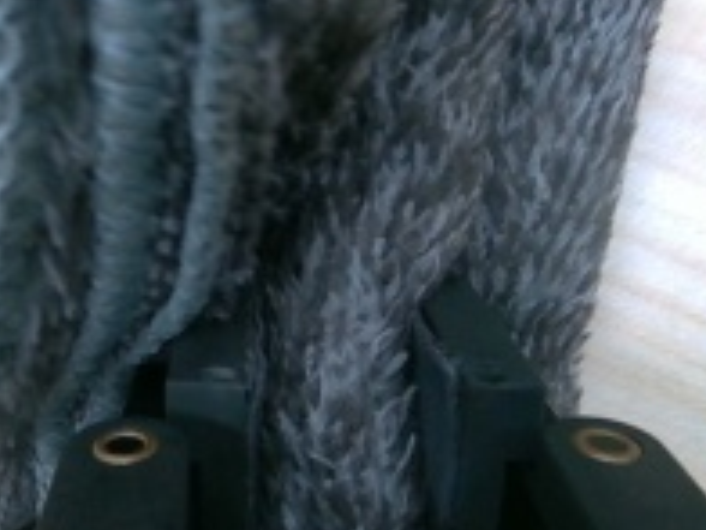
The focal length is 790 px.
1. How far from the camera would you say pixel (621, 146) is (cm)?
10.5 centimeters
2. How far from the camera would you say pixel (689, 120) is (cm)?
13.2 centimeters
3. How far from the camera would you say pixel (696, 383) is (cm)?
12.4 centimeters
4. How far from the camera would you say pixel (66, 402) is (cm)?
8.8 centimeters
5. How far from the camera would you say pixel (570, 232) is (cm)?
10.1 centimeters
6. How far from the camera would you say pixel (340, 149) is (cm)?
8.7 centimeters
